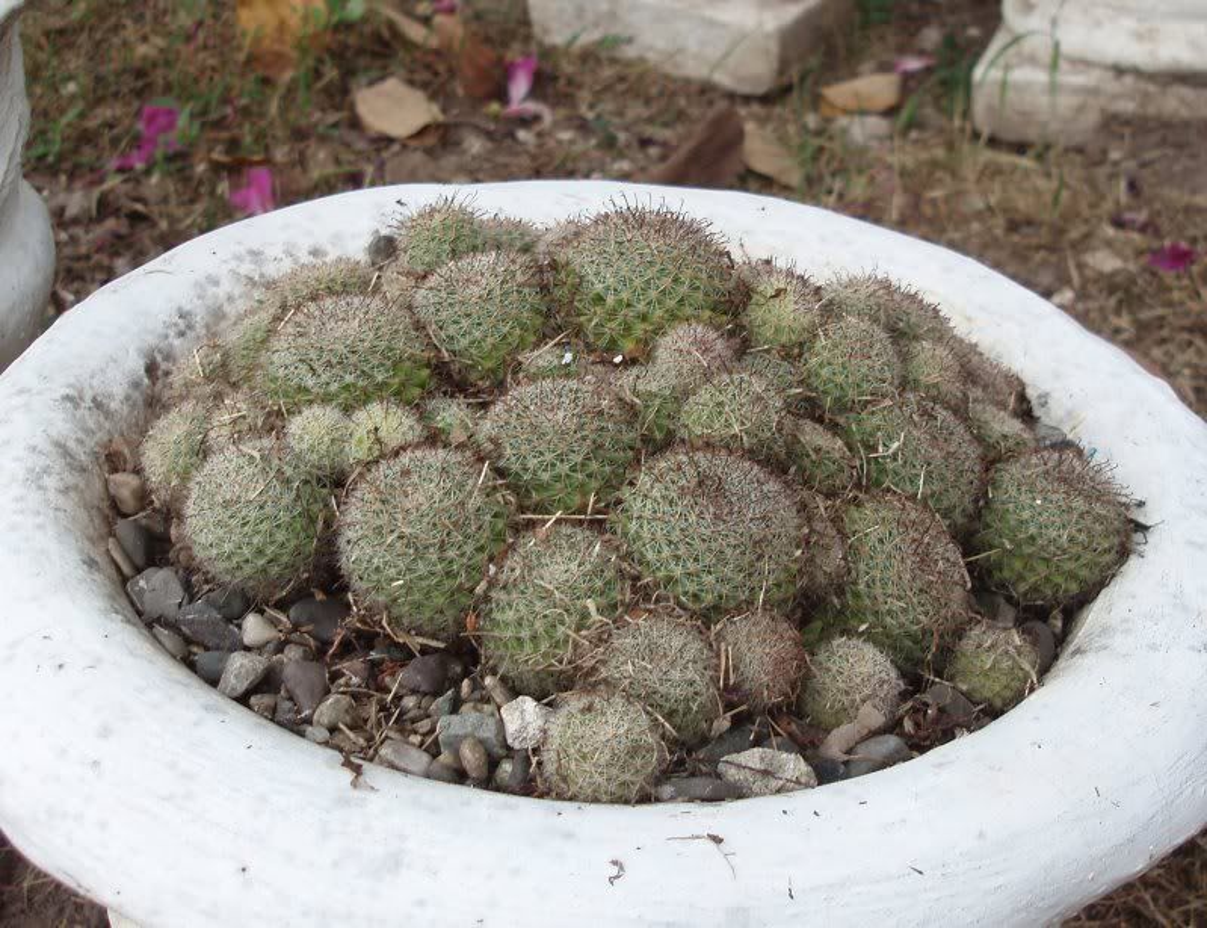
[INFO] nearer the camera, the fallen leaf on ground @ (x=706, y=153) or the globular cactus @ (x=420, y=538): The globular cactus.
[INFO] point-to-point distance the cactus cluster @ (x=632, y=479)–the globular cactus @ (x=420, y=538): 3.2in.
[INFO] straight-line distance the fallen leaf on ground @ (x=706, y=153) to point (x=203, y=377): 26.2in.
